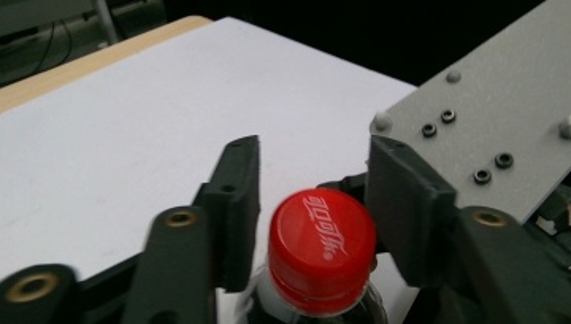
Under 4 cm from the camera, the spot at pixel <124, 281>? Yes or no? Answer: no
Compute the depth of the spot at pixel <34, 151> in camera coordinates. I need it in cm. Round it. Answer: 38 cm
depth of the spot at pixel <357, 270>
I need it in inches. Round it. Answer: 4 in
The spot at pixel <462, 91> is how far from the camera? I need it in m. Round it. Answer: 0.11 m
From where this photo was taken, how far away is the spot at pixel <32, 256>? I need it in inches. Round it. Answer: 12 in
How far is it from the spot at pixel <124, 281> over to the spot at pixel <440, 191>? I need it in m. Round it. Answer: 0.07 m
